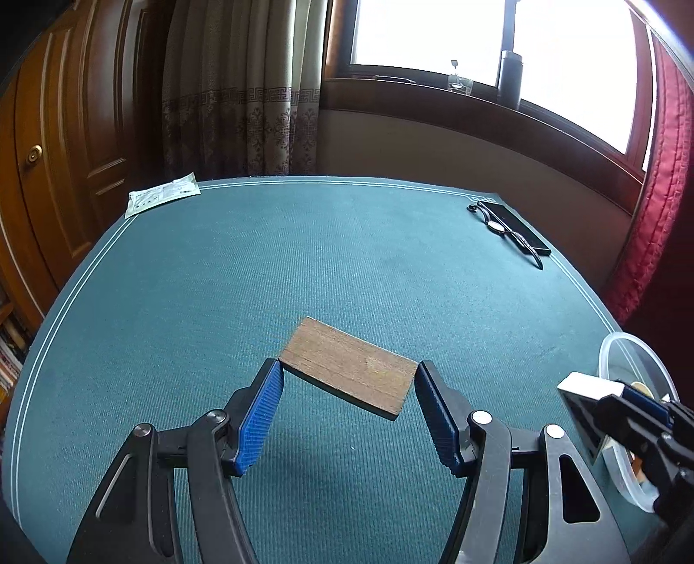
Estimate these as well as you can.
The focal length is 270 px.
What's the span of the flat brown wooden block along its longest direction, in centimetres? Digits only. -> 5.9
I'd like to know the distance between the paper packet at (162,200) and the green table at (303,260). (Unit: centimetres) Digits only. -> 31.0
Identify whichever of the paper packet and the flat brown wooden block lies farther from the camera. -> paper packet
